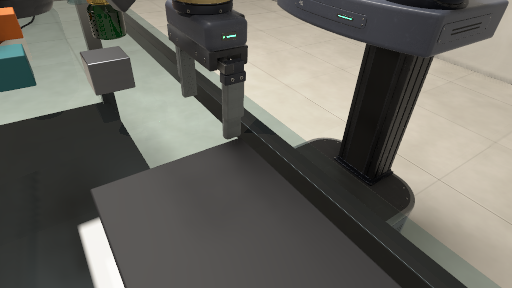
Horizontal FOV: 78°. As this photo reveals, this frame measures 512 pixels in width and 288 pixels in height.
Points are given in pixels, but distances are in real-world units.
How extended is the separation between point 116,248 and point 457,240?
4.547ft

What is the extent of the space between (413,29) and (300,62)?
218.5 centimetres

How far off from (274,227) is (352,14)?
1.716 ft

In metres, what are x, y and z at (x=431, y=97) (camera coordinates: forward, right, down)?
(2.261, 1.265, -0.335)

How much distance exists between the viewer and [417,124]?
1.951 meters

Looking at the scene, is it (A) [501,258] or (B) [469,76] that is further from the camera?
(B) [469,76]

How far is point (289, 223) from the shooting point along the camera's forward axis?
275mm

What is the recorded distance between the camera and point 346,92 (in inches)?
89.31

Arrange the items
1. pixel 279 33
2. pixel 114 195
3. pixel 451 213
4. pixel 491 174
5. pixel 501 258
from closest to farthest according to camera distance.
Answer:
pixel 114 195 < pixel 501 258 < pixel 451 213 < pixel 491 174 < pixel 279 33

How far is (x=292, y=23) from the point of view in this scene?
366.5cm

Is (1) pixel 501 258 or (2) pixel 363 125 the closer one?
(2) pixel 363 125

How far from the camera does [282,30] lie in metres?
3.426

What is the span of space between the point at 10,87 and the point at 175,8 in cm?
33.2

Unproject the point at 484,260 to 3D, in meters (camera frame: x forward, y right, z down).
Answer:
(1.178, 0.858, 0.438)

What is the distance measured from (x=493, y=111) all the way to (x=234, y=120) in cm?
241.8

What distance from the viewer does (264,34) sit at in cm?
328.5

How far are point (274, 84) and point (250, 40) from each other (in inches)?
39.27

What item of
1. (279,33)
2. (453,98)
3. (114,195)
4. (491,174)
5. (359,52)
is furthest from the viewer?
(279,33)

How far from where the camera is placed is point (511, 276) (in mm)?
1129

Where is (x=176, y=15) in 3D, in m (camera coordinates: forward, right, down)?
(0.345, -0.087, -0.141)

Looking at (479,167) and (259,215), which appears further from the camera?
(479,167)

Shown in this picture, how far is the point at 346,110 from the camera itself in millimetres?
2056

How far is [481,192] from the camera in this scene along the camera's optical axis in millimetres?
1478
